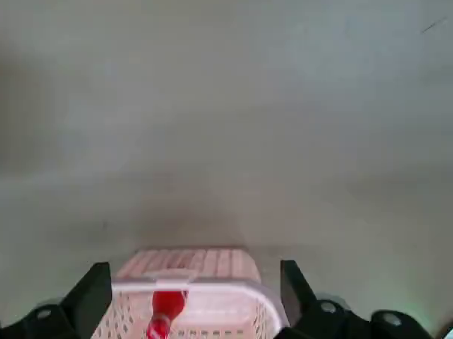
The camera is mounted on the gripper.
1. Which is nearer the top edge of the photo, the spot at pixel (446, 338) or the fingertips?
the fingertips
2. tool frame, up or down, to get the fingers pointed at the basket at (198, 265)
down
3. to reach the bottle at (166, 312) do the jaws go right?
no
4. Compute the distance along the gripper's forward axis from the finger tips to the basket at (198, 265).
around 28.8 centimeters
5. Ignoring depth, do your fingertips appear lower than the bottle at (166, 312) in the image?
no
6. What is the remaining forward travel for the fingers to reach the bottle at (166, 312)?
around 24.1 centimeters
